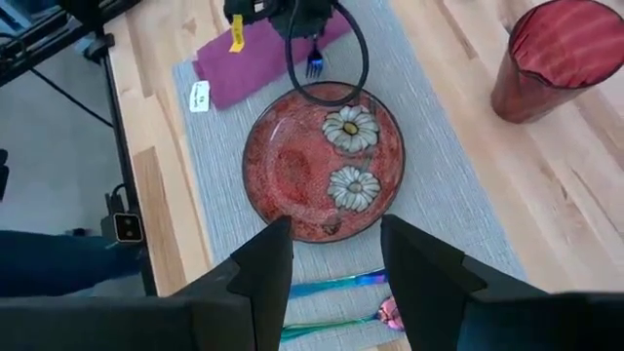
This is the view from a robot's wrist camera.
* **fingertip move to the spoon near (293, 331):** Left: 1.2 inches, then down: 10.4 inches, then forward: 8.1 inches.
* **the placemat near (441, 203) distance from lens:** 15.0 inches.
* **L/R of the placemat w.r.t. gripper:** Right.
